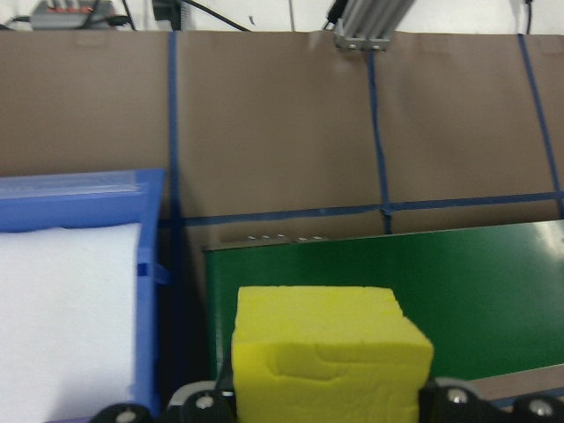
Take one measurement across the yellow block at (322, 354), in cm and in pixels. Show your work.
True size ≈ 5.7 cm
Edges: (233, 354), (432, 354)
Apparent size = 432 − 233 = 199 px
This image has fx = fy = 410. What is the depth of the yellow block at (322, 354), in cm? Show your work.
Depth = focal length × true size ÷ apparent size = 410 × 5.7 ÷ 199 = 11.7 cm
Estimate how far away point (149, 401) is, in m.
0.28
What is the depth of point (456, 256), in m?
0.41
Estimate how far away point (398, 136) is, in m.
0.51
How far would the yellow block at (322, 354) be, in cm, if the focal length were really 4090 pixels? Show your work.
Depth = focal length × true size ÷ apparent size = 4090 × 5.7 ÷ 199 = 117.2 cm
